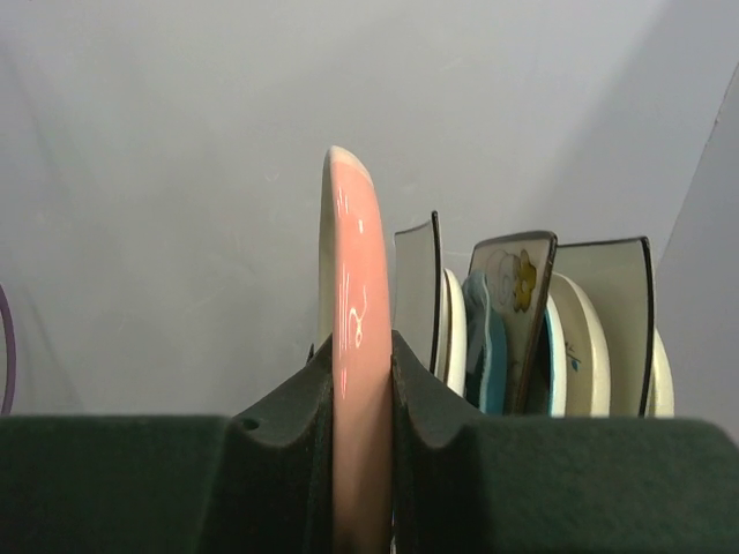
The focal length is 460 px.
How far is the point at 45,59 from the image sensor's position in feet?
1.306

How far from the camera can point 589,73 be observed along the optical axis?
52.2 cm

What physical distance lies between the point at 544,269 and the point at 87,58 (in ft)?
1.411

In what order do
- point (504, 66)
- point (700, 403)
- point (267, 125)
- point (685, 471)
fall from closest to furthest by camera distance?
point (685, 471) < point (267, 125) < point (504, 66) < point (700, 403)

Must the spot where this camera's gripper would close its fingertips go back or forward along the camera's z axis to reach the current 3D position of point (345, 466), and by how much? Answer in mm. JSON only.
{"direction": "back", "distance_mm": 51}

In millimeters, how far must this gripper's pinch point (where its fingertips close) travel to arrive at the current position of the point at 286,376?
469

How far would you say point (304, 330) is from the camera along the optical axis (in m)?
0.571

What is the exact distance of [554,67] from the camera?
1.667 ft

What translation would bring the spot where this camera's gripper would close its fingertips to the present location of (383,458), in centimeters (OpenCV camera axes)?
(0.5, 2.1, -4.7)

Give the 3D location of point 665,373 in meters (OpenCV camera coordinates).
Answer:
(0.188, 0.058, 0.286)

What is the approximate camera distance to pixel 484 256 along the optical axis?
436 mm

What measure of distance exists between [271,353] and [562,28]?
19.88 inches

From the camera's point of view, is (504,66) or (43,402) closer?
(504,66)

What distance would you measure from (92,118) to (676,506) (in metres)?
0.514

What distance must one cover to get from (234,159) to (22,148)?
0.631 ft

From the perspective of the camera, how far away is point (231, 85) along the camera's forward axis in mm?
440

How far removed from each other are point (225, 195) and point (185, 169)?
0.047 m

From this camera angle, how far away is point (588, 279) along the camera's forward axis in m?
0.343

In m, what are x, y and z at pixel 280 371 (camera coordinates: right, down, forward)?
(-0.117, 0.115, 0.588)

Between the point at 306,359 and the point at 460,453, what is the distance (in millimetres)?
564

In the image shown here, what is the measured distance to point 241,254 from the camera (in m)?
0.512

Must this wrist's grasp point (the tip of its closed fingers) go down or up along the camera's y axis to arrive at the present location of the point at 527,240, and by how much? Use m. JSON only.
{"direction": "up", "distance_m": 0.049}

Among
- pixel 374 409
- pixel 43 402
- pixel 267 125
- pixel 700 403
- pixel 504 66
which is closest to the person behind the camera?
pixel 374 409

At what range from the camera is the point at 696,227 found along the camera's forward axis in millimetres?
638

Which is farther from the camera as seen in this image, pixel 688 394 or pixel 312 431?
pixel 688 394

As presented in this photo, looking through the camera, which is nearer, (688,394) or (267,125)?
(267,125)

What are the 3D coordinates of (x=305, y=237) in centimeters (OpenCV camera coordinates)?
(-7.4, -5.2, 52.1)
